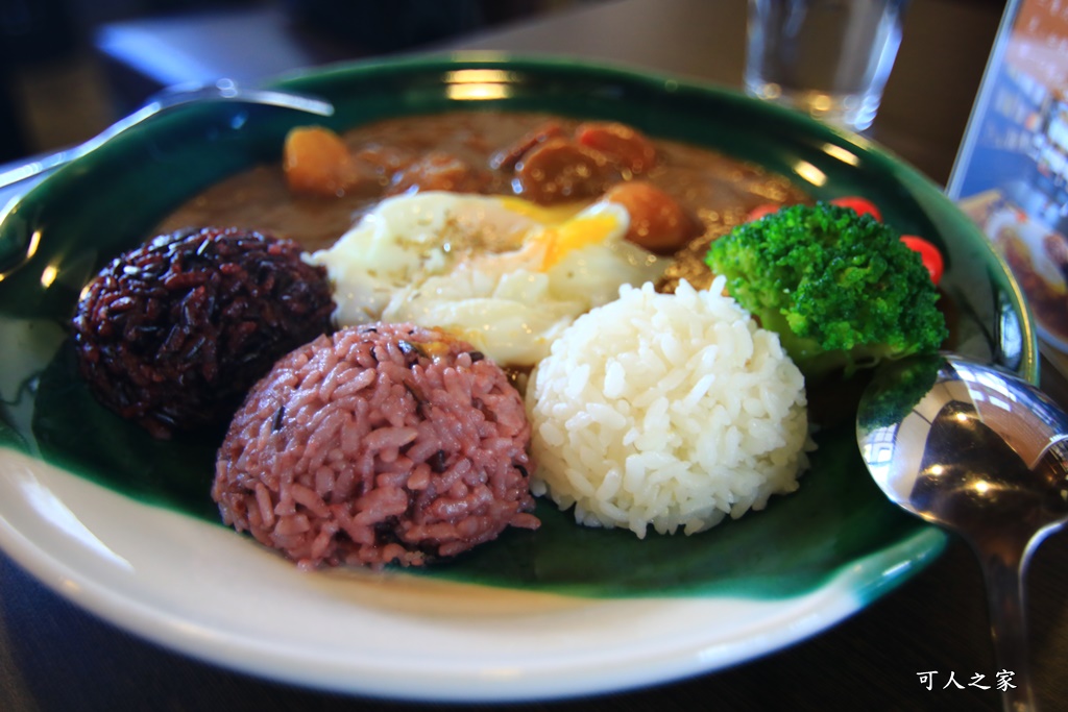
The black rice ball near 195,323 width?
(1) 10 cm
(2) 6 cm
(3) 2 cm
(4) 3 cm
2

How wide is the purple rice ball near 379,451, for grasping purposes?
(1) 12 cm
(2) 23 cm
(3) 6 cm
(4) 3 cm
3

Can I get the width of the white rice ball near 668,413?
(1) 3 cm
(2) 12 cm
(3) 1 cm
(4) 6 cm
4

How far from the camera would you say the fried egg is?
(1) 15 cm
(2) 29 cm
2

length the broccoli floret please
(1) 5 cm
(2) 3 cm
1

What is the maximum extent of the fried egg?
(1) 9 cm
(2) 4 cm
1

